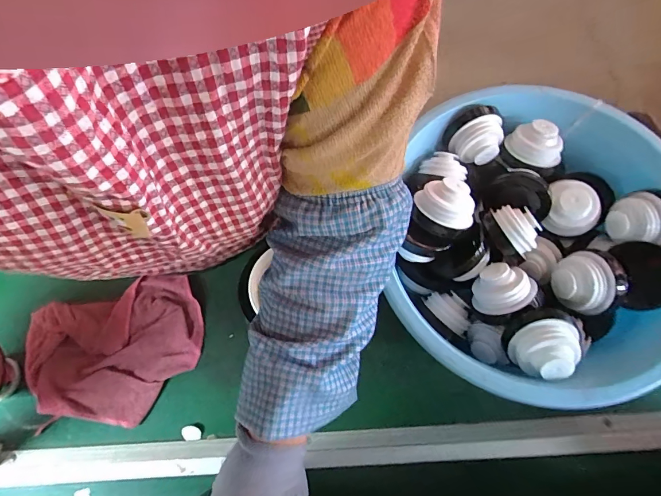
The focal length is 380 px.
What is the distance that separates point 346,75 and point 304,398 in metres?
0.245

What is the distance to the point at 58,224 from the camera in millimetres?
240

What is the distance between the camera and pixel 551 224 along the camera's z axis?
49.7cm

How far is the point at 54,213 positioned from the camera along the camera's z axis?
233 millimetres

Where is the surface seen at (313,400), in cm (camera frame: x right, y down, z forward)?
(-1.4, 12.8, 32.2)

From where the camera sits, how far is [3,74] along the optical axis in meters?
0.131

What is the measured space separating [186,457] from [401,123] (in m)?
0.478

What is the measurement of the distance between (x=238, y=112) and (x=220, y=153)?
27 mm

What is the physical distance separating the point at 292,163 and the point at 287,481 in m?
0.272

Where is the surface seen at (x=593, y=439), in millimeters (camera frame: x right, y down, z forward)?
(341, 248, 495)

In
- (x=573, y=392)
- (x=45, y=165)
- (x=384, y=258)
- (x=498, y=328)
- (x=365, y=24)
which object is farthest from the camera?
(x=498, y=328)

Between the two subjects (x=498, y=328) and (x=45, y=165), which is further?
(x=498, y=328)

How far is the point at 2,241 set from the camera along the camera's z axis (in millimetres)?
229

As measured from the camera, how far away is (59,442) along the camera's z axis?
0.502 meters

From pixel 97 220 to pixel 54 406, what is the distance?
0.386 metres

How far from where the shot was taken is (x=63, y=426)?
0.511 metres

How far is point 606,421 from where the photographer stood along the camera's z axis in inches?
19.31

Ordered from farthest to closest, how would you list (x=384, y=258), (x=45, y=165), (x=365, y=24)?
1. (x=384, y=258)
2. (x=365, y=24)
3. (x=45, y=165)

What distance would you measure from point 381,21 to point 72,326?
0.558 metres

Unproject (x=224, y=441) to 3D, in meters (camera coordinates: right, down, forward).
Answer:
(-0.136, 0.248, 0.495)

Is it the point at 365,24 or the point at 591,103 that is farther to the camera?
the point at 591,103

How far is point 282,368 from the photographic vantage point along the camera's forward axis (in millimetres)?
315

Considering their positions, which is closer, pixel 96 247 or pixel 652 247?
pixel 96 247
